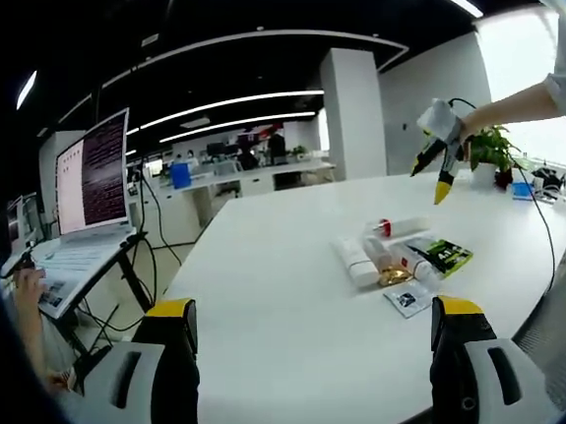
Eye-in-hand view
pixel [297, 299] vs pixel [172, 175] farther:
pixel [172, 175]
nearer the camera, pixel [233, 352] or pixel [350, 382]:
pixel [350, 382]
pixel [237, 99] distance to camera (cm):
409.4
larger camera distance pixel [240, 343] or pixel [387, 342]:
pixel [240, 343]
